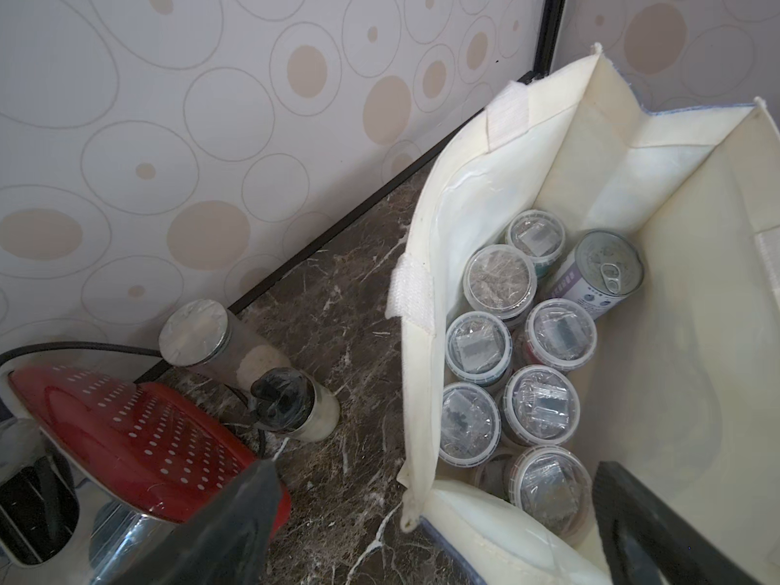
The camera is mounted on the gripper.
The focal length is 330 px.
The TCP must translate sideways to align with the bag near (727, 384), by 8.6 in right.
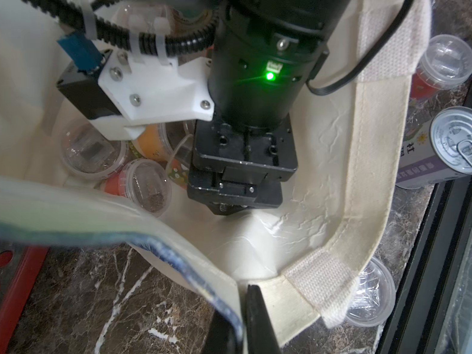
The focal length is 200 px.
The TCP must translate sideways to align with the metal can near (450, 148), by 9.1 in right.
